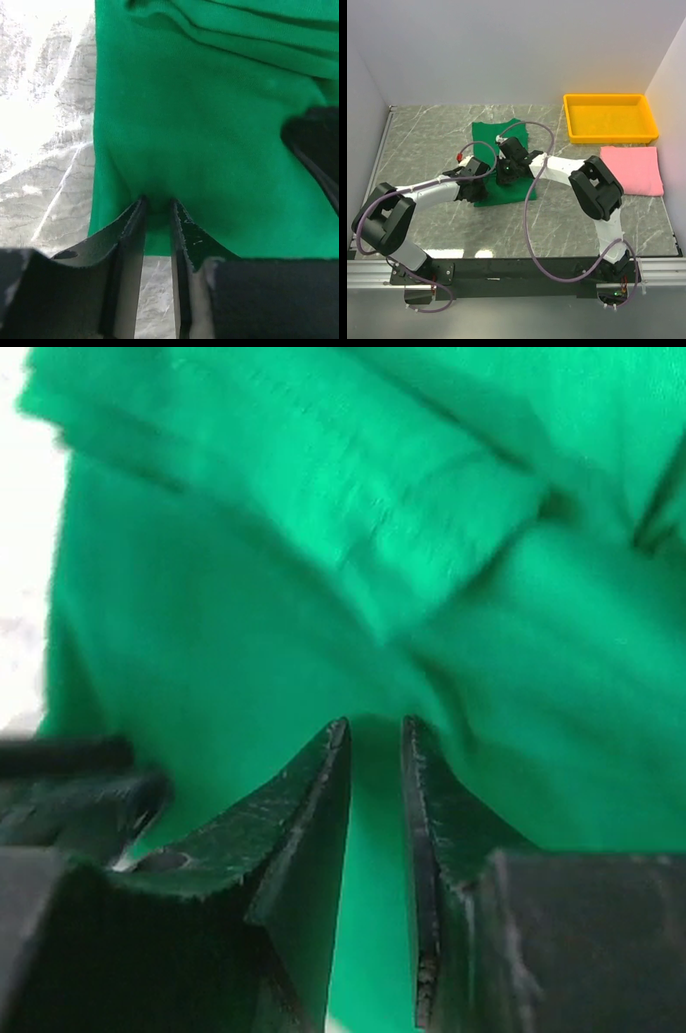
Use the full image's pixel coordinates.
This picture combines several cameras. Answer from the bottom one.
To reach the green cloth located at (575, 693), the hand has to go right.
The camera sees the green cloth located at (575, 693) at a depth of 0.126 meters.
